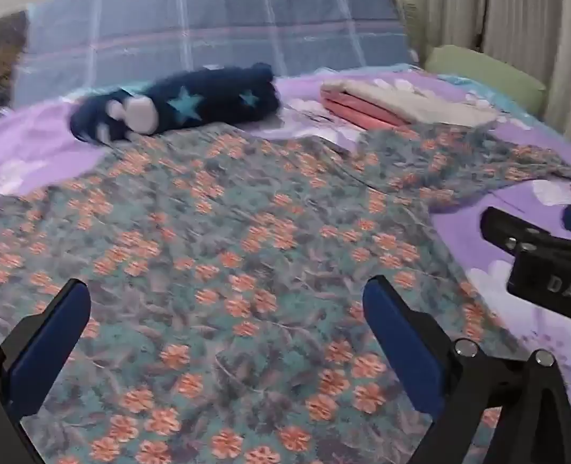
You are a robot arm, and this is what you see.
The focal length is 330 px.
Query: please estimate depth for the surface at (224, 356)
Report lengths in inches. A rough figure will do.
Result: Approximately 8 inches.
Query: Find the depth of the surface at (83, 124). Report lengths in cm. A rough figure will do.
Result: Maybe 46 centimeters.
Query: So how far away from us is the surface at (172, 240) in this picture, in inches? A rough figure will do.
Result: I'd say 11 inches.
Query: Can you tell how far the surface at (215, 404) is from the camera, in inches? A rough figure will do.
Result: It's roughly 7 inches from the lens.
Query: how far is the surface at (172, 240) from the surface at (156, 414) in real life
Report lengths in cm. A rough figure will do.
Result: That's roughly 16 centimeters.
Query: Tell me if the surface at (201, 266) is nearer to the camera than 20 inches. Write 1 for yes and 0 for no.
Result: 1
